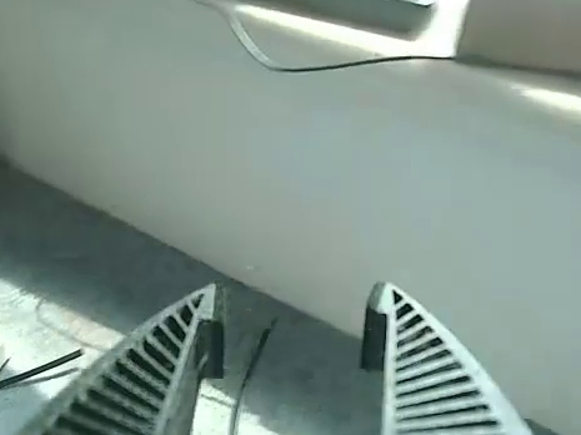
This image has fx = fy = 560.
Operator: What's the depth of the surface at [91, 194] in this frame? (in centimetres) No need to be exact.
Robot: 60 centimetres.
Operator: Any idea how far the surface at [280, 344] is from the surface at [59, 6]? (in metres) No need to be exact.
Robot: 0.35 metres.
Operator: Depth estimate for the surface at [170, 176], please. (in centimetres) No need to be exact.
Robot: 52 centimetres.
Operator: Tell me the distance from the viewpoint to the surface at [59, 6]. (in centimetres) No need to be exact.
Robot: 48 centimetres.
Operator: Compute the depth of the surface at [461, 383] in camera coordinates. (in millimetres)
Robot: 96 millimetres.
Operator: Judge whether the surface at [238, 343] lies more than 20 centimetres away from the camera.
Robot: Yes.
